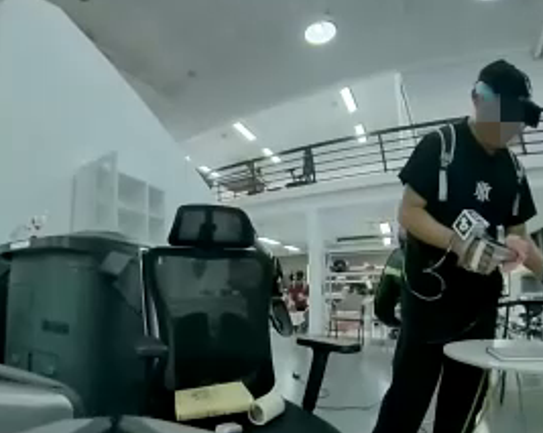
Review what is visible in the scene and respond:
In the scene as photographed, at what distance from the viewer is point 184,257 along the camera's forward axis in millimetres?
1161

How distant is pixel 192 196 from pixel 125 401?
3092 mm

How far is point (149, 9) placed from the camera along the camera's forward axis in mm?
4523

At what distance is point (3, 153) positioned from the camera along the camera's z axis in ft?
5.07

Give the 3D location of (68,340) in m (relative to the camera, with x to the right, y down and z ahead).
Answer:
(-0.627, 0.400, 0.776)

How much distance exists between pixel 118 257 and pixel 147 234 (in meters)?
1.78

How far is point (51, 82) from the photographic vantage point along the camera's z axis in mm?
2103

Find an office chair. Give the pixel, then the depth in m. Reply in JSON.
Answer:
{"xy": [218, 322], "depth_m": 1.103}

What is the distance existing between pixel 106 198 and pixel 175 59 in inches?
188.54

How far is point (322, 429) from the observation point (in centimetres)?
80.5

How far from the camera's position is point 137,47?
524.5 centimetres

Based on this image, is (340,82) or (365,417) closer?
(365,417)

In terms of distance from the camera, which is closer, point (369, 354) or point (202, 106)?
point (369, 354)

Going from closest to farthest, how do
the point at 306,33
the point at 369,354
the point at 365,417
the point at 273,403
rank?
1. the point at 273,403
2. the point at 365,417
3. the point at 369,354
4. the point at 306,33

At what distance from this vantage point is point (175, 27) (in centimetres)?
504.2

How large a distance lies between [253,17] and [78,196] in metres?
4.52

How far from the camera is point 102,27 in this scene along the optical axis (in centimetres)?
455.8

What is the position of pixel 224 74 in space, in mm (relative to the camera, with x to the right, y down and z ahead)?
(-786, -2957, 6360)
